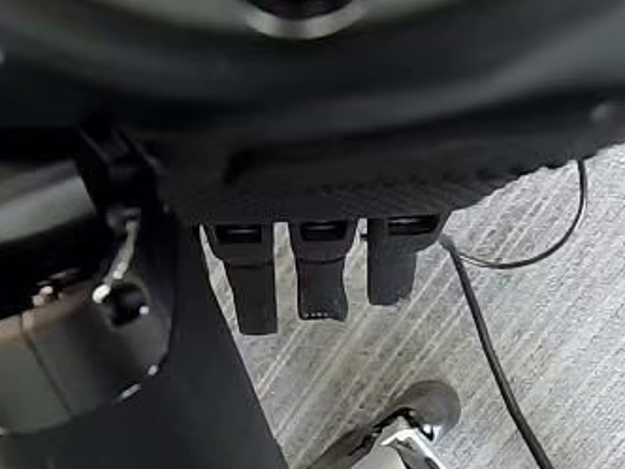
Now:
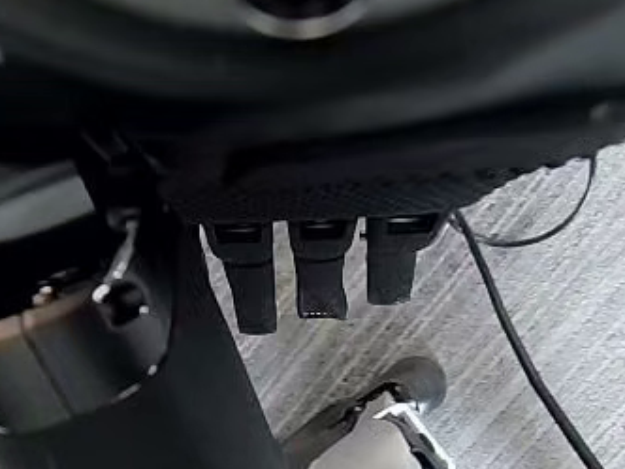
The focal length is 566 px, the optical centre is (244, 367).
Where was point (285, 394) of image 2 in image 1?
[305, 424]
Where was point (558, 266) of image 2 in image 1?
[561, 285]
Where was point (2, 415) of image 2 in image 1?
on the gripper
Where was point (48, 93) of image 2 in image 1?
on the gripper
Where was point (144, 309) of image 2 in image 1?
on the gripper
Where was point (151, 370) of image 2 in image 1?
on the gripper
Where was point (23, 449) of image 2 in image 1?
on the gripper
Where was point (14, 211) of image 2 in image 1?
on the gripper
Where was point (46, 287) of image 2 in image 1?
on the gripper
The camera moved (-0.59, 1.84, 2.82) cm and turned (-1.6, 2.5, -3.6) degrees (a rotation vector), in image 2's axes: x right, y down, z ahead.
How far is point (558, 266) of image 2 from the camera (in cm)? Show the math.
Same point in image 1: (561, 285)
Lens distortion: small
Corrected for the turn = (561, 285) rotated by (1.6, -2.5, 3.6) degrees = (535, 290)
Parallax in y = 290 - 266 = 24 px
Pixels from centre = 290 - 367 = -77 px
Depth = (focal length * move down - pixels from centre * move ahead) / parallax = (566 * 1.84 - (-77) * 2.82) / 24 = (1041.44 - (-217.14)) / 24 = 1258.58 / 24 = 52.4 cm
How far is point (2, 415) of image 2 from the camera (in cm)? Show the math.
Same point in image 1: it moves with the camera, so can't triangulate
Depth ≈ 7.0 cm
